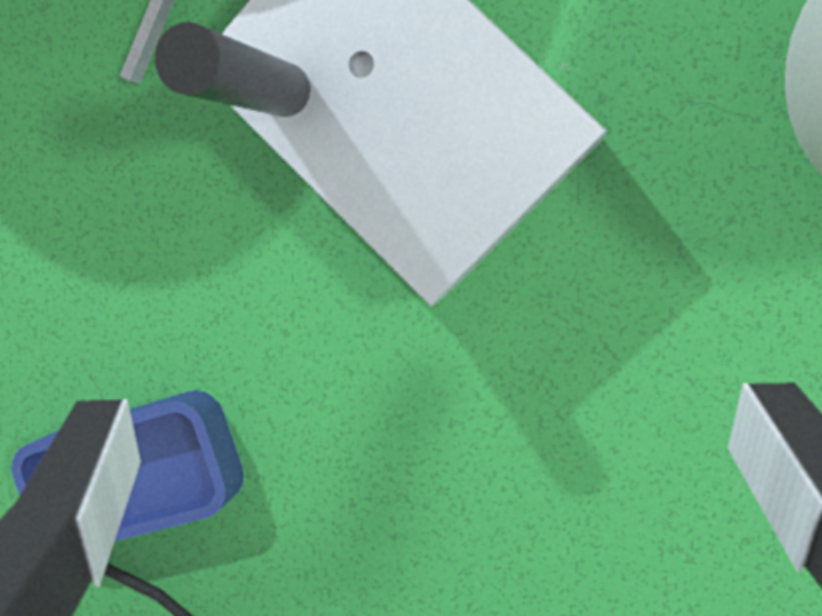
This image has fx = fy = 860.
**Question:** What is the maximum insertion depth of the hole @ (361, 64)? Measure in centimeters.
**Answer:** Approximately 0.6 cm

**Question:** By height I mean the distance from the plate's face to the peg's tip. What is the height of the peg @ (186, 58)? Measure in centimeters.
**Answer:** Approximately 6.2 cm

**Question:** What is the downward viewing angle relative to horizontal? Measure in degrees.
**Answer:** Approximately 76 deg

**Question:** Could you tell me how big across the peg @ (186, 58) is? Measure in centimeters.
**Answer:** Approximately 1.5 cm

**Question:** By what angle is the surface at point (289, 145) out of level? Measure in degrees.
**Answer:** Approximately 0 deg

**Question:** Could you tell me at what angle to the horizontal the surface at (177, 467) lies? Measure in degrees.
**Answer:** Approximately 0 deg

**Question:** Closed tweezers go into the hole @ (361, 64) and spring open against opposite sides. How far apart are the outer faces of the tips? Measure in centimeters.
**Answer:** Approximately 0.7 cm

